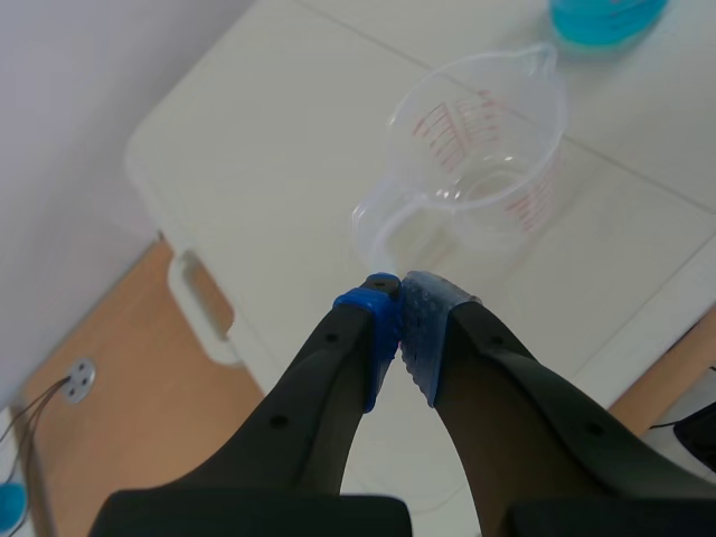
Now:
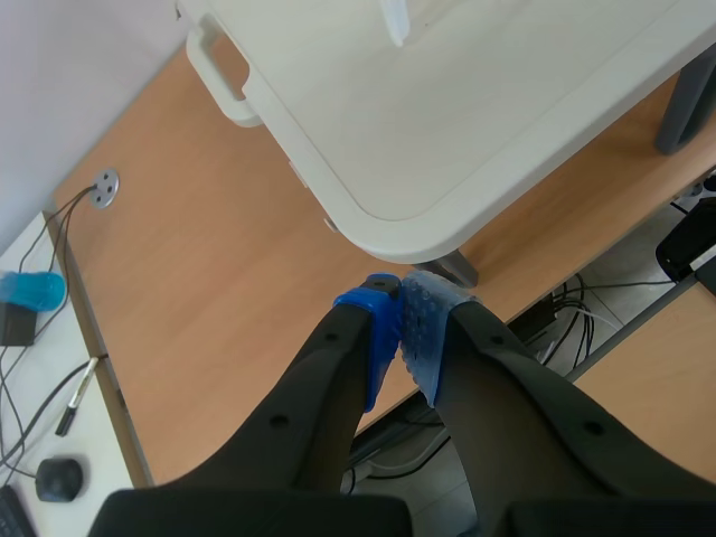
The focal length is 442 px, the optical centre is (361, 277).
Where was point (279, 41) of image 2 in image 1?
[263, 284]
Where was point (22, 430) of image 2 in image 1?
out of view
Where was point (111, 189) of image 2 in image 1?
[86, 381]
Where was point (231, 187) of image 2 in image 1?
[215, 381]
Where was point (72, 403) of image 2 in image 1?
out of view
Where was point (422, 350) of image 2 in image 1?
on the gripper
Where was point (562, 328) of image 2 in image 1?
hidden
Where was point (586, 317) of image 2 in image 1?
hidden
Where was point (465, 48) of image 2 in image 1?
hidden
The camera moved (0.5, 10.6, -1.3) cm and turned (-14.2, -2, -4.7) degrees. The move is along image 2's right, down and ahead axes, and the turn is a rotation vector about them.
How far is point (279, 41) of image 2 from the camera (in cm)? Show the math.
Match in image 1: (263, 284)
Lens distortion: small
Corrected for the turn = (263, 284) rotated by (14.2, 2, 4.7) degrees = (281, 165)
Disparity in y = 165 - 41 = 124 px
Pixels from centre = 165 - 277 = -112 px
Depth = (focal length * move down - pixels from centre * move ahead) / disparity = (442 * 10.6 - (-112) * (-1.3)) / 124 = (4685.2 - 145.6) / 124 = 4539.6 / 124 = 36.6 cm
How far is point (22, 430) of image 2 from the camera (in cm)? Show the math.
Match in image 1: out of view, so can't triangulate
Depth by eye: about 72.8 cm
